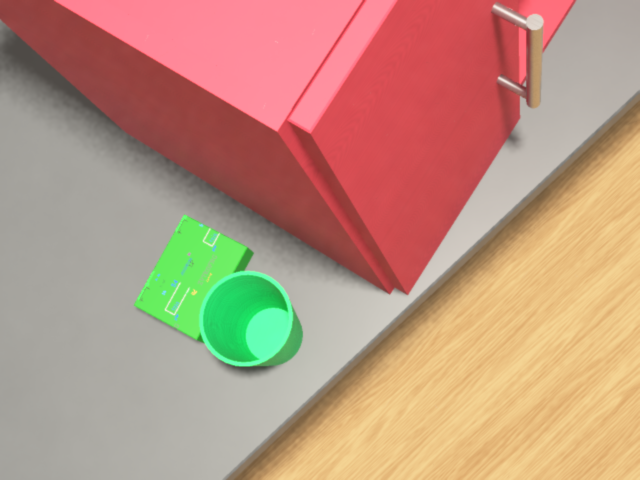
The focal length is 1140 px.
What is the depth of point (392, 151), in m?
0.71
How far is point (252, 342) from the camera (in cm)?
102.7
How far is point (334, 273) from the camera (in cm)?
103.2
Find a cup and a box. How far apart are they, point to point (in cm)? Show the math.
Cup: at (250, 321), depth ≈ 103.2 cm
Box: at (190, 274), depth ≈ 102.7 cm
Difference across the image ≈ 6.9 cm
Depth difference = 103.2 - 102.7 = 0.5 cm
Straight-line distance = √(difference across the image² + depth difference²) = √(6.9² + 0.5²) = 6.9 cm
